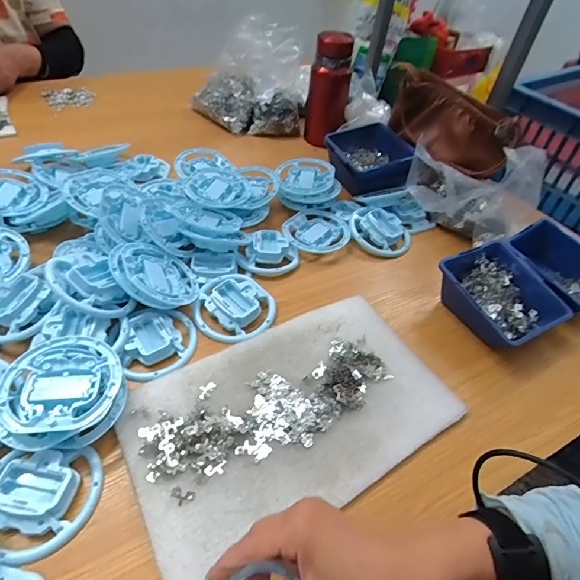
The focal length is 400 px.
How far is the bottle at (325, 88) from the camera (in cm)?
81.0
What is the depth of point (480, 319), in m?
0.506
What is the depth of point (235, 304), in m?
0.505
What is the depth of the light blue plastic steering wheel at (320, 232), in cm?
64.8
